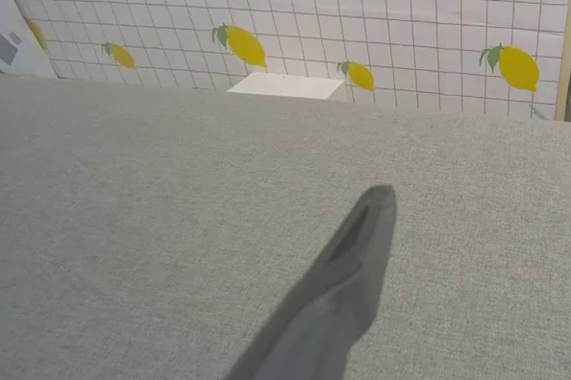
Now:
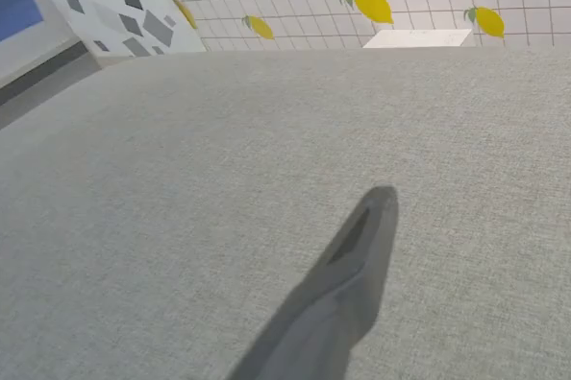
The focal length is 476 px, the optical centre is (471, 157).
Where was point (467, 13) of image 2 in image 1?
[340, 66]
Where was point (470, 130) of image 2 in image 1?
[320, 166]
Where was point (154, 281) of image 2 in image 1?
[28, 278]
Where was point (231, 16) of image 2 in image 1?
[89, 41]
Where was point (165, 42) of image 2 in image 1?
[6, 60]
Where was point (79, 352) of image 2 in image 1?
out of view
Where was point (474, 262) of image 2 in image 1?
[309, 260]
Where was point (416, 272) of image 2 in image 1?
[264, 267]
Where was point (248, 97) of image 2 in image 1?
[120, 127]
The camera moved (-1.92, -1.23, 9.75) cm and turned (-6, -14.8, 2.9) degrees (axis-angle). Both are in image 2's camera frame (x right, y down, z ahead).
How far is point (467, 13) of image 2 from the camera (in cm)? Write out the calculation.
Match in image 1: (340, 66)
Lens distortion: small
Without the rotation = (340, 66) rotated by (6, 14.8, -2.9) degrees = (459, 21)
Parallax in x = 459 - 467 = -8 px, too small to triangulate
Depth by eye ≈ 93.8 cm
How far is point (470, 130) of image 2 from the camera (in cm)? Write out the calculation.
Match in image 1: (320, 166)
Lens distortion: small
Without the rotation = (320, 166) rotated by (6, 14.8, -2.9) degrees = (447, 121)
Parallax in x = 447 - 470 = -23 px
Pixels from centre = 447 - 471 = -24 px
Depth = (focal length * move right - pixels from centre * move ahead) / parallax = (476 * (-1.92) - (-24) * 9.75) / (-23) = (-913.92 - (-234)) / (-23) = -679.92 / (-23) = 29.6 cm
